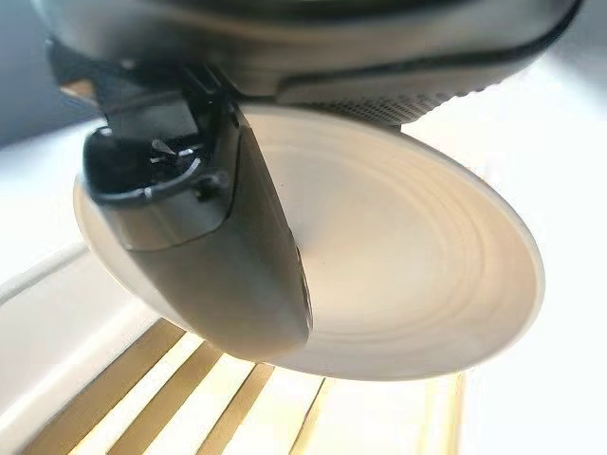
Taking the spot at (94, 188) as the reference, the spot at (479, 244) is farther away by 59 millimeters.
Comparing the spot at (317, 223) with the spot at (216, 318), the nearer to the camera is the spot at (216, 318).
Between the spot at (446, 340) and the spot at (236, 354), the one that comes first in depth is the spot at (236, 354).
